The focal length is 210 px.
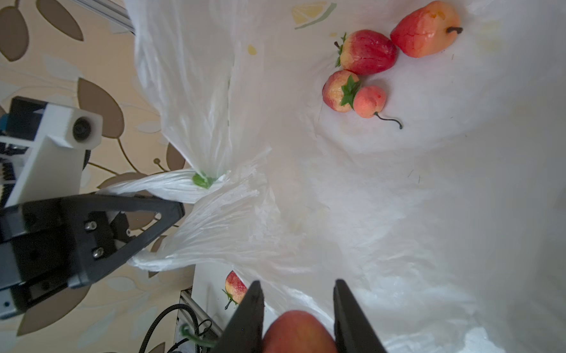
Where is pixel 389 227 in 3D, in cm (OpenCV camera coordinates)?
(13.2, 5.9, 25.7)

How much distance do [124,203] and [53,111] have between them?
8.3cm

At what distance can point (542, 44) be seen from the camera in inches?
6.79

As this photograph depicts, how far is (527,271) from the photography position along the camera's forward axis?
0.166 metres

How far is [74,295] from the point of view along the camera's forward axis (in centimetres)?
56.3

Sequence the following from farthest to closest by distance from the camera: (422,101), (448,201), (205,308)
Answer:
(205,308) → (422,101) → (448,201)

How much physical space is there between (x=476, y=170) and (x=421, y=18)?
0.531ft

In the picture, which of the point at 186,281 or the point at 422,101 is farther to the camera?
the point at 186,281

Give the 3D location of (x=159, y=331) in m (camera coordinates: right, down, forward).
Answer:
(-0.366, 0.434, 0.685)

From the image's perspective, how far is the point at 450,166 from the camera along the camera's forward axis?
8.47 inches

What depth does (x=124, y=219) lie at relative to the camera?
20.7cm

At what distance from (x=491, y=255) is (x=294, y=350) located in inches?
8.57

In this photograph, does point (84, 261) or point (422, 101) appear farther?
point (422, 101)

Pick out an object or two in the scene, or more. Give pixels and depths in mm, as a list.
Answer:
- red-orange pear-shaped fruit [426, 29]: 217 mm
- small round orange-pink fruit [298, 338]: 74 mm

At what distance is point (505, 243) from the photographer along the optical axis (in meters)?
0.177

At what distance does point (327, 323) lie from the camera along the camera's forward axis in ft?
0.224

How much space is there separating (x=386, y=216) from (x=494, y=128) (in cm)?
13.5

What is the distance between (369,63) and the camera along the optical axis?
278 mm
